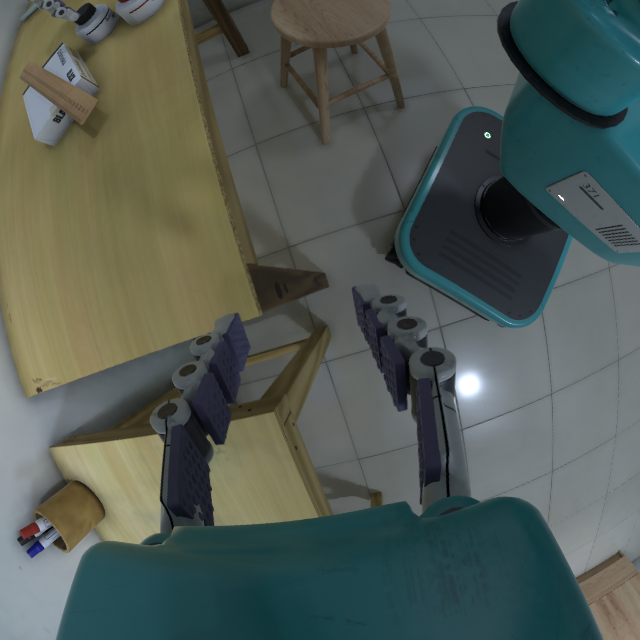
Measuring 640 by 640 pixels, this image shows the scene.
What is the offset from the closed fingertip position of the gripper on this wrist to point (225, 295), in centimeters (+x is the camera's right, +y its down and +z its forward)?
(-7.7, -2.9, 12.9)

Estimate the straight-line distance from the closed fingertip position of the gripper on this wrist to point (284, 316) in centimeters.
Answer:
90.7

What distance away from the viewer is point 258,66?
3.048ft

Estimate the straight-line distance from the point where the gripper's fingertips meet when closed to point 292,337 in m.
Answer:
0.912

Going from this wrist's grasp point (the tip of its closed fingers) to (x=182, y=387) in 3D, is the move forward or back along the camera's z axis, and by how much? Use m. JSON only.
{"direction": "back", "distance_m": 0.040}

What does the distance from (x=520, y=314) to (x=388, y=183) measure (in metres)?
0.579

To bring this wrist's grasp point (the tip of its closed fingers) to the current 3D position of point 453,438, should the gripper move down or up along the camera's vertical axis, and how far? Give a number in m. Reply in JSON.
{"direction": "down", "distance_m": 0.023}

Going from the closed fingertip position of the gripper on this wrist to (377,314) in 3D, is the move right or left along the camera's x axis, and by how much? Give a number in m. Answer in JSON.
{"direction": "right", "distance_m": 0.033}

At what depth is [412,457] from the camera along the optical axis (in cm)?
106.8

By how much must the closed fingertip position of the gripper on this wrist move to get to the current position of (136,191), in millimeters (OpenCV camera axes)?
(-185, -143, 126)

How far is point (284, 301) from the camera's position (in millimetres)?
388

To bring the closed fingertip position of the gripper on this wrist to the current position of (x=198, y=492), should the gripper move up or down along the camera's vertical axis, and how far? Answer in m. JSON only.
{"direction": "down", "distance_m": 0.042}

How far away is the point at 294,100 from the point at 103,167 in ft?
3.004

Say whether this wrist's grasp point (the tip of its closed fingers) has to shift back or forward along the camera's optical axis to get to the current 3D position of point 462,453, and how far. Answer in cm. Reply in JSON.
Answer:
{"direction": "back", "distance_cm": 8.2}

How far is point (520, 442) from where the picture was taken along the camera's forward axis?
39.78 inches

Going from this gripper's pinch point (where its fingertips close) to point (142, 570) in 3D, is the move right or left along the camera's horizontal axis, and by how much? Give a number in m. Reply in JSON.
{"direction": "left", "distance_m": 0.018}

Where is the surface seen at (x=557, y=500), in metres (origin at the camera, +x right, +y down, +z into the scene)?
(1.138, 0.865, 1.023)

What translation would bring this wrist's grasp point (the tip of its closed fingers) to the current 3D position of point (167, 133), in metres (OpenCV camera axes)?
(-0.151, -0.203, 0.114)

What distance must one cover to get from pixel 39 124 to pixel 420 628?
0.532 m

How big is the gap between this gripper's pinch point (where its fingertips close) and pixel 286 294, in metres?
0.265
